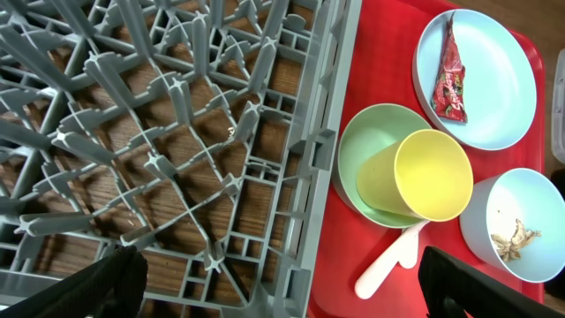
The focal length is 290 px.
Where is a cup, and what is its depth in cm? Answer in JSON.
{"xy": [415, 177], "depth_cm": 27.7}
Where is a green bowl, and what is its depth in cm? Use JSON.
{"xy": [383, 124], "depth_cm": 30.3}
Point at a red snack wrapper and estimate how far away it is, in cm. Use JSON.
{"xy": [448, 106], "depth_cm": 34.3}
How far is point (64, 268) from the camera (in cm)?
23.0
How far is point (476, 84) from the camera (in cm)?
37.2
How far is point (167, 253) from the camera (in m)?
0.24
